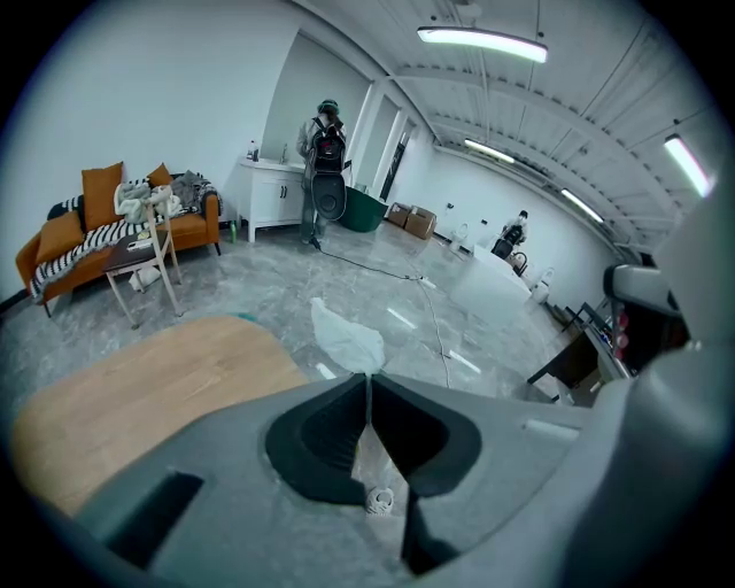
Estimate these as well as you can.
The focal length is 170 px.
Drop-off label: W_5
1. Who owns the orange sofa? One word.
Unknown
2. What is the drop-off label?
The drop-off label is W_5.
3. From the camera's point of view, is the white cabinet at pixel 273,199 more than 2.2 ft away? Reply YES or NO.
YES
4. What's the distance to the person at pixel 324,162 from the camera position? No need to be exact.
4 ft
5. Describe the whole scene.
This is a large white-walled room with a shiny grey floor and long ceiling lights. An orange sofa with cushions and a striped cover stands on the left near a white cabinet. People wearing backpacks are working further back, and a gripper fills the foreground.
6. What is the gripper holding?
A thin, whitish, crumpled sheet
